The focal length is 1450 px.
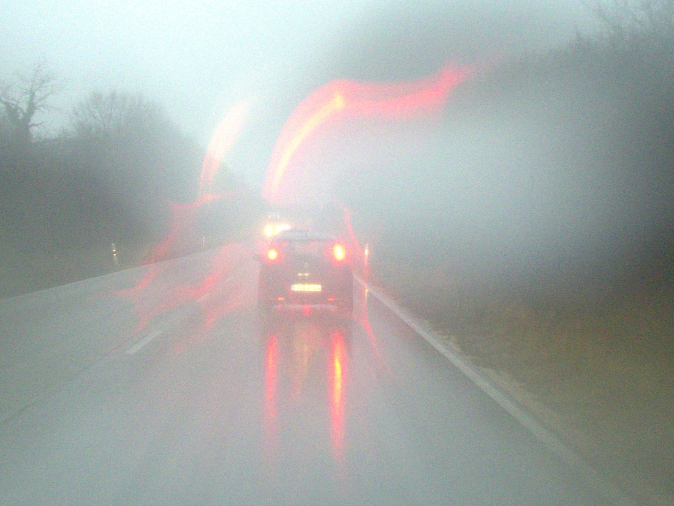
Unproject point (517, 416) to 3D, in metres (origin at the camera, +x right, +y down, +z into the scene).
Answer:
(1.51, 1.36, 12.14)

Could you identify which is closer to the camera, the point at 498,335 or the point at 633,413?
the point at 633,413

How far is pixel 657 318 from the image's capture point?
80.6 feet

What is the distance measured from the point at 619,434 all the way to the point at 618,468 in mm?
1390

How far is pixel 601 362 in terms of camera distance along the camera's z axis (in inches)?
699

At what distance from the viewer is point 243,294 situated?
24137 millimetres

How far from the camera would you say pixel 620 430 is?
437 inches

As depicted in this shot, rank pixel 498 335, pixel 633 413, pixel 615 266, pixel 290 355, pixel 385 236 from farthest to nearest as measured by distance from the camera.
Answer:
1. pixel 385 236
2. pixel 615 266
3. pixel 290 355
4. pixel 498 335
5. pixel 633 413

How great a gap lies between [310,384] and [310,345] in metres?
0.63

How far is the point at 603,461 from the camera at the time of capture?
33.0 ft

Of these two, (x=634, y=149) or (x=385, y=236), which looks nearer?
(x=634, y=149)

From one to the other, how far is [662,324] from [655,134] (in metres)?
4.21

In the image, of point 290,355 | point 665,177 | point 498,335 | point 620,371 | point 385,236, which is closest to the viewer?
point 620,371

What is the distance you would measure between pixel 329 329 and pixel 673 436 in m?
13.7

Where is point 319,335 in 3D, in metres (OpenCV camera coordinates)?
(-0.30, 1.36, 24.31)

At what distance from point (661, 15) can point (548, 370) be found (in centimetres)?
3073

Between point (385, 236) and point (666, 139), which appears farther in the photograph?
point (385, 236)

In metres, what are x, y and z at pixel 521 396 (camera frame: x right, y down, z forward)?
(1.78, 1.38, 14.06)

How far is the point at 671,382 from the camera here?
49.9 ft

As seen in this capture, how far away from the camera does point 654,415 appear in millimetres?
11904

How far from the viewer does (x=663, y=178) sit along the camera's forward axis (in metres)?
27.1

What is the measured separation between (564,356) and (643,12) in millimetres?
29812

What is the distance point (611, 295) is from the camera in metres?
31.4
